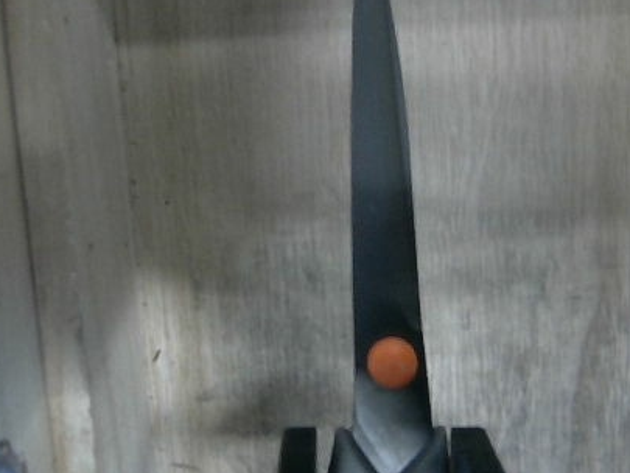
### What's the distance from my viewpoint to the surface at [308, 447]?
0.149 metres

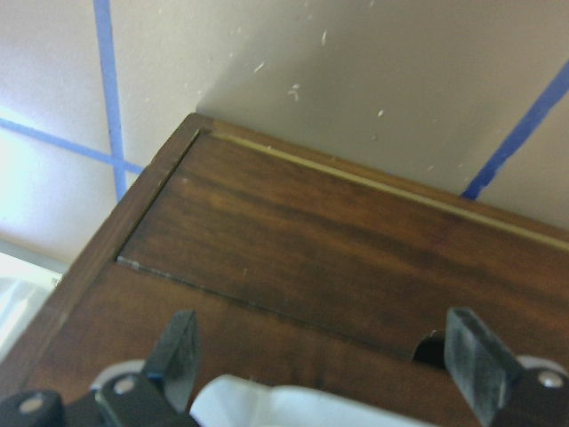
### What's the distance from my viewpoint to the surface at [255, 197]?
0.227 metres

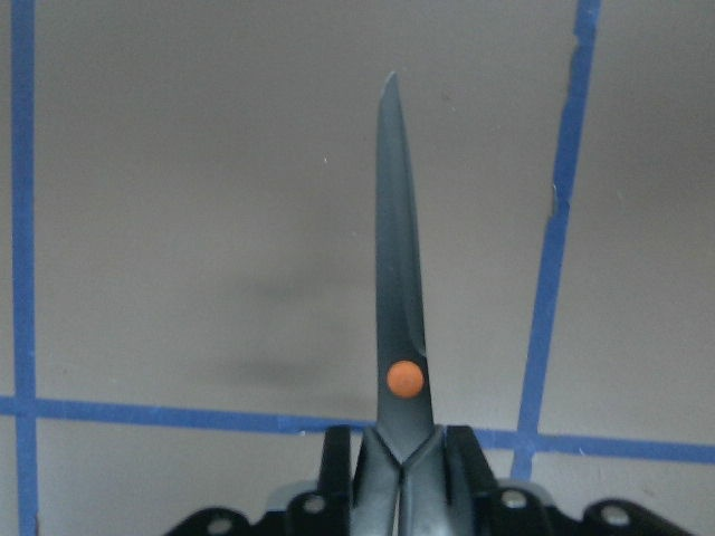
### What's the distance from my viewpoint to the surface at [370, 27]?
0.222 metres

